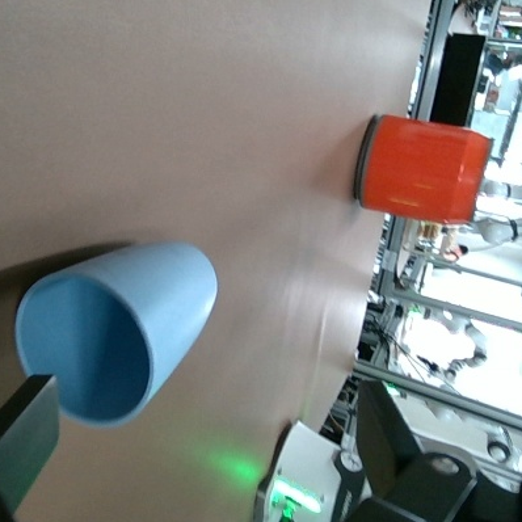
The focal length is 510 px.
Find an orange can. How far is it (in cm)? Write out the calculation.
Location: (421, 169)
Opposite edges: (413, 218), (430, 123)
Apparent size = √((430 - 413)² + (218 - 123)²) = 97 px
Physical size ≈ 16.8 cm
Depth = focal length × physical size / apparent size = 510 × 16.8 / 97 = 88.3 cm
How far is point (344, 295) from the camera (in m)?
1.08
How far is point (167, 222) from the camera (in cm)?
35.6
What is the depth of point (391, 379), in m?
1.50
